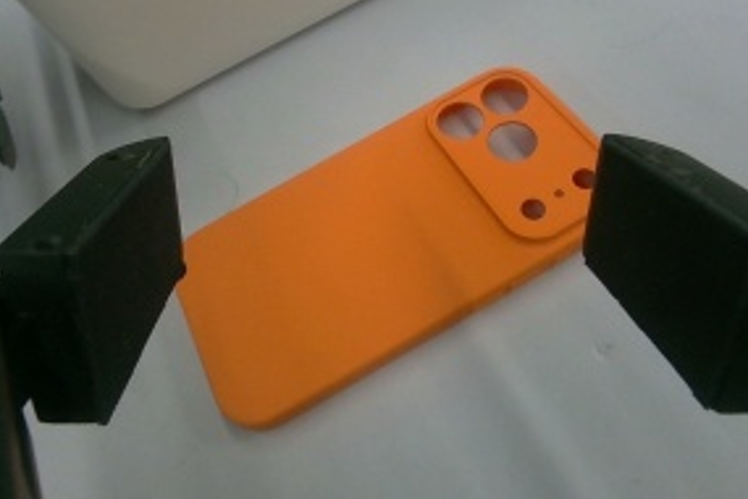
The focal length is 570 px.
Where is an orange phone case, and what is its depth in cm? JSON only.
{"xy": [439, 214], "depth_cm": 19.2}
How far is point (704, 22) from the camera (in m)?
0.223
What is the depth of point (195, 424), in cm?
18.5
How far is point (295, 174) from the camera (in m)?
0.227
